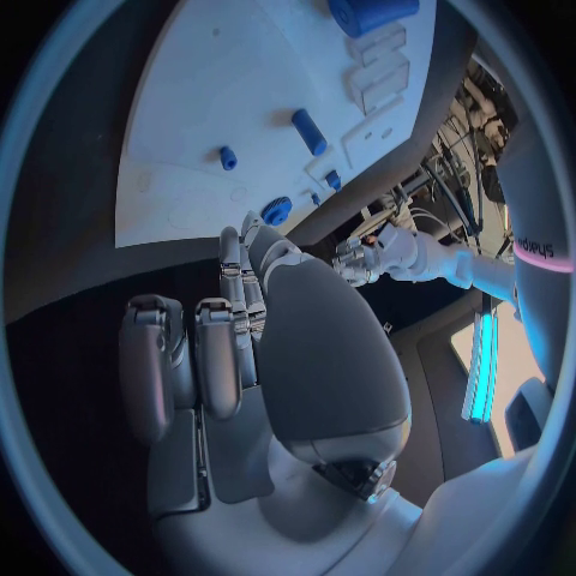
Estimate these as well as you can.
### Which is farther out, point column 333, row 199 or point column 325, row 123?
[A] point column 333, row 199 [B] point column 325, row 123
A

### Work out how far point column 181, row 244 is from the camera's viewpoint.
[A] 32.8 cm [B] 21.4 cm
B

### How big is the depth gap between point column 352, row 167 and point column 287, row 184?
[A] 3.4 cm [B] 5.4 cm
A

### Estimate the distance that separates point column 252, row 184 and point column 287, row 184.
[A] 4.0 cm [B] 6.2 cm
B

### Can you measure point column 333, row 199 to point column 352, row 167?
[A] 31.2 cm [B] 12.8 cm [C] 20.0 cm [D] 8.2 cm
B

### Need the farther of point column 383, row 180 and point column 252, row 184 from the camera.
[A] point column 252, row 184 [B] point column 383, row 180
B

